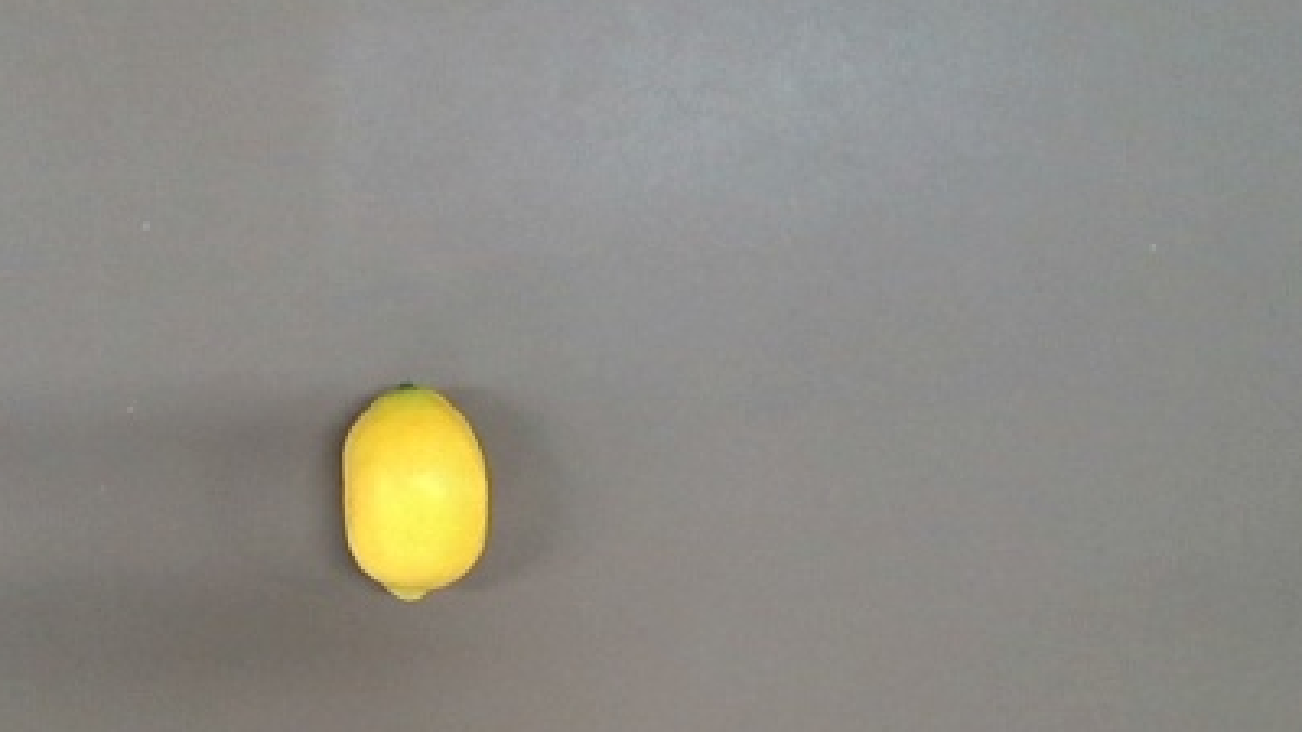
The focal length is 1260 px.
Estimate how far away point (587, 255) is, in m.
0.56
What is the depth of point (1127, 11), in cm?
53.3
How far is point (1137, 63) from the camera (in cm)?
53.6
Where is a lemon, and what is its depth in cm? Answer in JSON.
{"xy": [411, 450], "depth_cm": 51.3}
